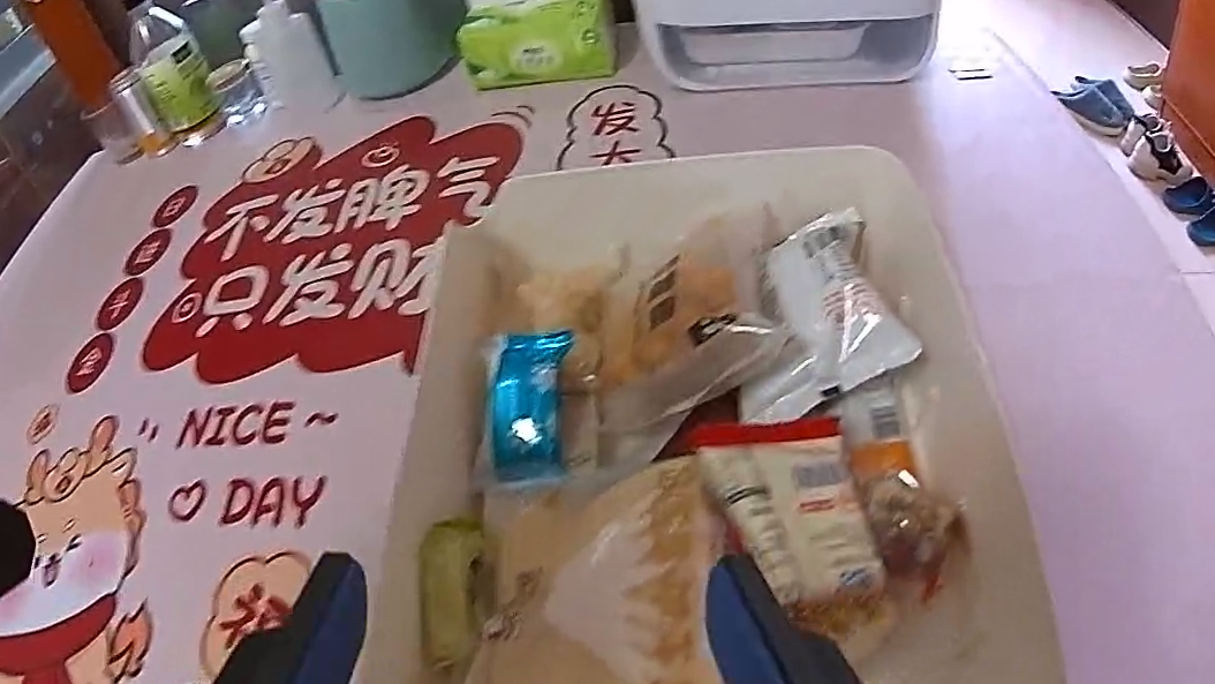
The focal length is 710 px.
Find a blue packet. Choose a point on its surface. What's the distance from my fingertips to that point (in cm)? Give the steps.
Where the fingertips would meet: at (540, 576), depth ≈ 12.9 cm
Blue packet: at (526, 407), depth ≈ 33.2 cm
Forward = object depth − fingertip depth = 33.2 − 12.9 = 20.3 cm
Right of the fingertips ≈ -0.5 cm
Down from the fingertips ≈ -2.4 cm
Straight-line distance = √(forward² + right² + down²) = √(20.3² + (-0.5)² + (-2.4)²) = 20.4 cm
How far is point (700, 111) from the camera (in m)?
0.52
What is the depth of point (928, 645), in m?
0.26
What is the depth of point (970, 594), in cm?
24.7
